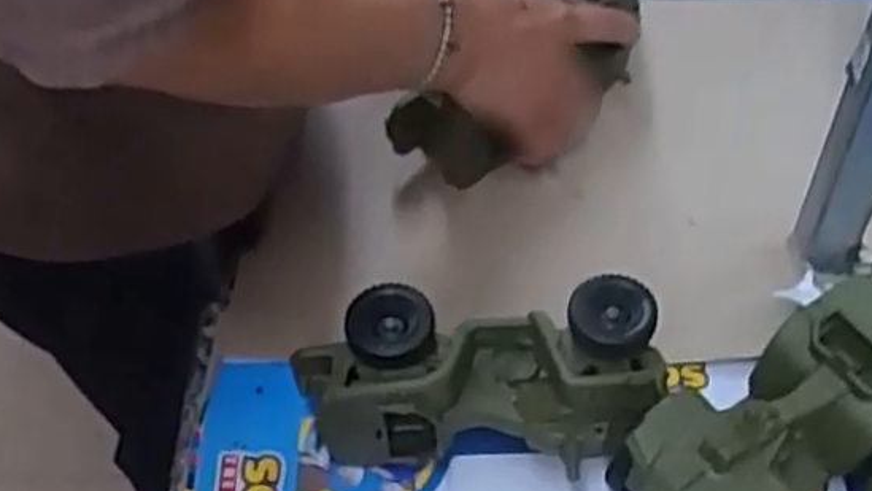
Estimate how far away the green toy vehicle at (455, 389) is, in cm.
55.8
